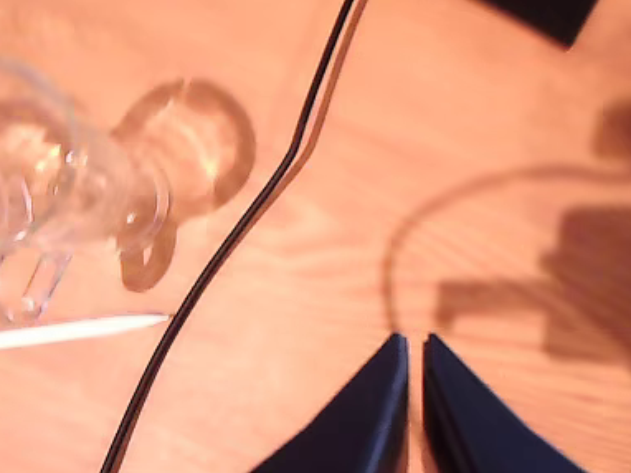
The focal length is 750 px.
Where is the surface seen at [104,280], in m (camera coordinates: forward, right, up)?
(0.364, -0.096, -0.020)

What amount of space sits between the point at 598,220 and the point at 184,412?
21.1 cm

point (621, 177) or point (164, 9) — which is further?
point (164, 9)

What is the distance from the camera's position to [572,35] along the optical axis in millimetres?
350

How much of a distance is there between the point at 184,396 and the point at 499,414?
274 mm

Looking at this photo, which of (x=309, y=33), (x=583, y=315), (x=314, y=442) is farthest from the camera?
(x=309, y=33)

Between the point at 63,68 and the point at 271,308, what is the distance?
0.505ft

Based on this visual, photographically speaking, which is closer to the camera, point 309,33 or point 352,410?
point 352,410

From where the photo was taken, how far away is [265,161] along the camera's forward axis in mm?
362

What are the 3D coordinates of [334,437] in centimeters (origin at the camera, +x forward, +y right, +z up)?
(9.5, 0.2, -2.5)

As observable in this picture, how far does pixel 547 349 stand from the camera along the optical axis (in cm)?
34.0

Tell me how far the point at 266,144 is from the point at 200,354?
4.02 inches

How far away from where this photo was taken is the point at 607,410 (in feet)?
1.10

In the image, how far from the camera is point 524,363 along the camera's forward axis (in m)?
0.34

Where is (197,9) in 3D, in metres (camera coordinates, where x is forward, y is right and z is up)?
(0.373, -0.058, 0.112)

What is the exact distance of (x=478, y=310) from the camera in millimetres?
345

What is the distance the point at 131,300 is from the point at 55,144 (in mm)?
83

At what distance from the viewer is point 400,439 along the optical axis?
113 mm

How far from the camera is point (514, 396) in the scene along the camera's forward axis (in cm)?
34.0

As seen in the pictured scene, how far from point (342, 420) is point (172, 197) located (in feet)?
0.91

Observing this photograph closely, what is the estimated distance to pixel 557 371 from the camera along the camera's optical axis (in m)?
0.34

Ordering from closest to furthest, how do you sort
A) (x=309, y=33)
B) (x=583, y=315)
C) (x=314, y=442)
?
(x=314, y=442) < (x=583, y=315) < (x=309, y=33)

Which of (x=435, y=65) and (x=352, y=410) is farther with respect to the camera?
(x=435, y=65)
